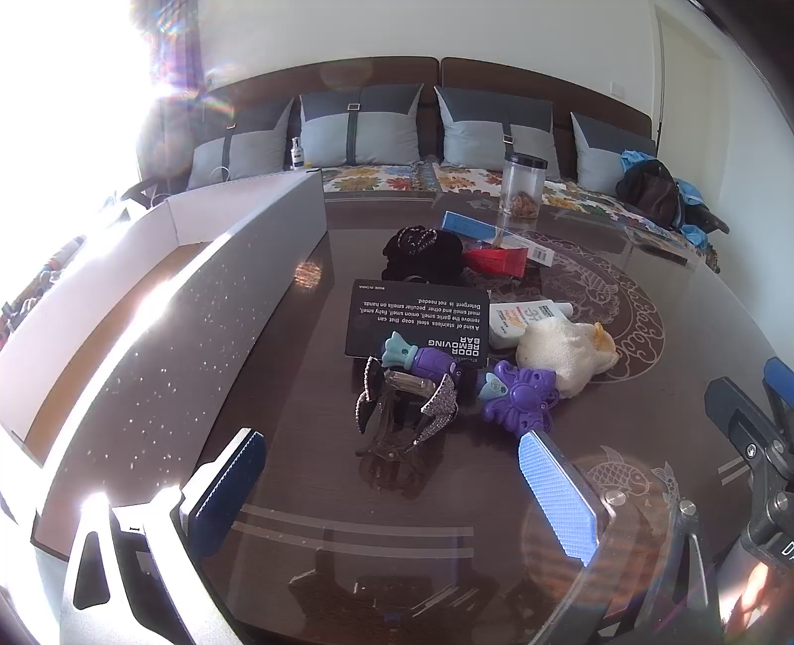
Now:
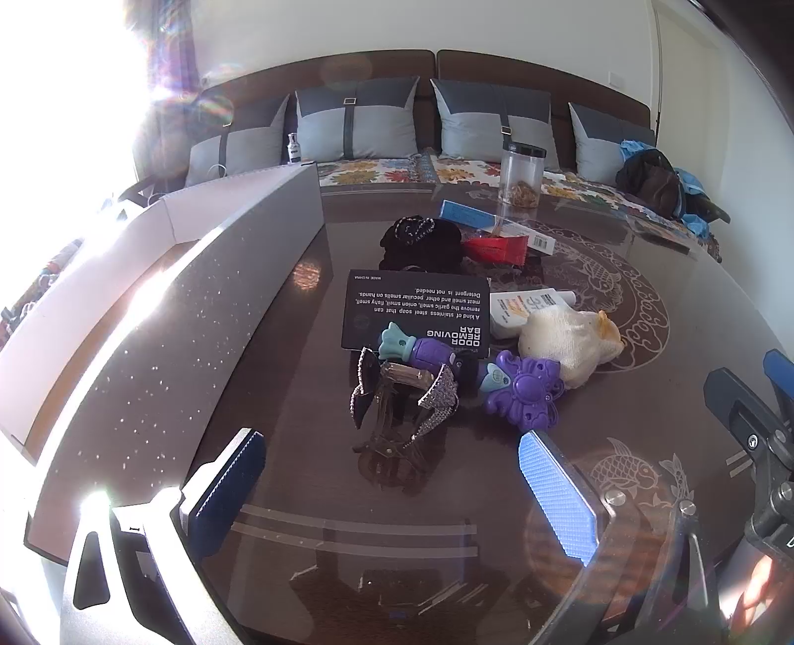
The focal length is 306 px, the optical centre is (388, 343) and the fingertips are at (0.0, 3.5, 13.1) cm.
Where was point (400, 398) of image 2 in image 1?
[401, 404]
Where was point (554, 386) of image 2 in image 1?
[549, 396]
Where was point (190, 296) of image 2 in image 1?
[198, 300]
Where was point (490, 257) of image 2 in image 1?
[490, 268]
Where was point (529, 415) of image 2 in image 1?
[525, 423]
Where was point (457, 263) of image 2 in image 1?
[458, 274]
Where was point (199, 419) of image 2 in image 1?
[204, 421]
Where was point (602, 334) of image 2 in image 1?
[597, 345]
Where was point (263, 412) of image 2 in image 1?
[265, 415]
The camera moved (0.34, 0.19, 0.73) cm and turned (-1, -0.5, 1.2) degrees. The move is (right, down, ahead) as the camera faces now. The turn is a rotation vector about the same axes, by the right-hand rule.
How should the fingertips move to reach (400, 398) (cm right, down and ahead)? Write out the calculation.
Same point in image 1: (401, 404)
Lens distortion: small
Without the rotation = (401, 404) rotated by (1, 0.5, -1.2) degrees = (405, 398)
Shift in x = 405 − 400 = 5 px, too small to triangulate
Depth by eye ≈ 20.7 cm
Right of the camera = (x − centre x) × depth ÷ focal length = (400 − 388) × 20.7 ÷ 306 = 0.8 cm
Down from the camera = (y − centre y) × depth ÷ focal length = (398 − 343) × 20.7 ÷ 306 = 3.7 cm
From the fingertips = (right, down, depth) − fingertips = (0.8, 3.7, 20.7) − (0.0, 3.5, 13.1) = (0.8, 0.2, 7.6) cm
Between the fingers? no
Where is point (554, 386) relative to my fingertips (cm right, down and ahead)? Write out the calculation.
Same point in image 1: (549, 396)
Lens distortion: too large to triangulate
Depth by eye ≈ 18.3 cm
Right of the camera ≈ 11.1 cm
Down from the camera ≈ 2.9 cm
From the fingertips = (right, down, depth) − fingertips = (11.1, 2.9, 18.3) − (0.0, 3.5, 13.1) = (11.1, -0.6, 5.2) cm
Between the fingers? no
